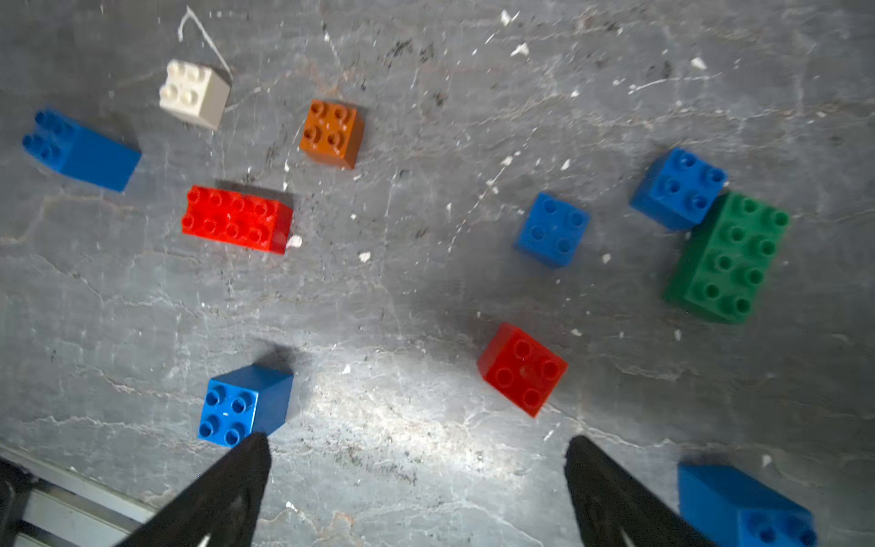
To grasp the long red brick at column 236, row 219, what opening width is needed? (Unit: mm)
31 millimetres
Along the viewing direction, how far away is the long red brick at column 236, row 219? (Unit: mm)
201 millimetres
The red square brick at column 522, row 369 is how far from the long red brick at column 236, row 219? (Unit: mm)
195 millimetres
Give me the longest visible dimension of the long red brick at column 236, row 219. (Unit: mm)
67 millimetres
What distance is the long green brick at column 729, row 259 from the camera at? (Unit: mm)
165 millimetres
